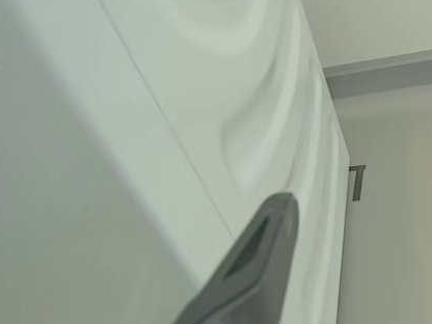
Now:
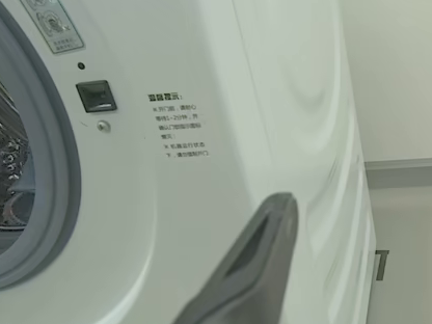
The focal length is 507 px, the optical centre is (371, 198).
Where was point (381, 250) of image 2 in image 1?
[356, 166]
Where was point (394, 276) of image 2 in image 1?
[372, 197]
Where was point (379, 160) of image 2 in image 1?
[343, 63]
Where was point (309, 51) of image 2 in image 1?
out of view
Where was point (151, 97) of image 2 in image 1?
out of view
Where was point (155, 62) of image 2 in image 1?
out of view
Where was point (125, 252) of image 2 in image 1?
out of view
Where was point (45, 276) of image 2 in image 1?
out of view
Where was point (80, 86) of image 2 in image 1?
out of view
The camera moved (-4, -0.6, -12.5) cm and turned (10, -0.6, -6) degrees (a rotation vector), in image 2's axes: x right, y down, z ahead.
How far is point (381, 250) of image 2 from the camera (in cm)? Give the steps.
In image 1: (356, 166)
Lens distortion: small
With the camera's turn undone = (356, 166) rotated by (-10, 0.6, 6) degrees = (360, 253)
Parallax in x = 360 - 381 = -21 px
Pixels from centre = 360 - 371 = -11 px
Depth = (focal length * move right - pixels from centre * move ahead) / parallax = (507 * (-4) - (-11) * (-12.5)) / (-21) = (-2028 - 137.5) / (-21) = -2165.5 / (-21) = 103.1 cm
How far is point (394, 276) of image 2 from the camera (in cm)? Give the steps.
In image 1: (372, 197)
Lens distortion: small
With the camera's turn undone = (372, 197) rotated by (-10, 0.6, 6) degrees = (373, 287)
Parallax in x = 373 - 394 = -21 px
Pixels from centre = 373 - 371 = 2 px
Depth = (focal length * move right - pixels from centre * move ahead) / parallax = (507 * (-4) - 2 * (-12.5)) / (-21) = (-2028 - (-25)) / (-21) = -2003 / (-21) = 95.4 cm
